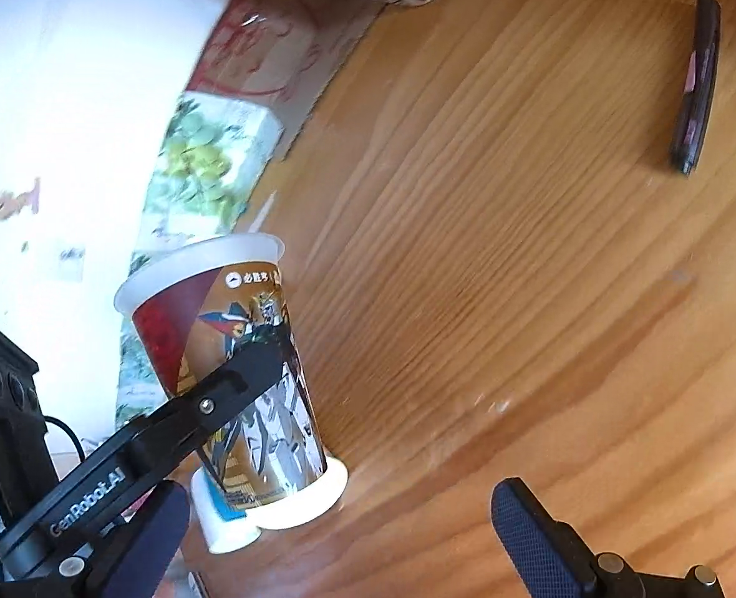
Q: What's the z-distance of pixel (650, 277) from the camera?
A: approximately 12.8 cm
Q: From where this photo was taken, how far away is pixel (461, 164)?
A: approximately 20.4 cm
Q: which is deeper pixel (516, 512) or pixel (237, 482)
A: pixel (237, 482)
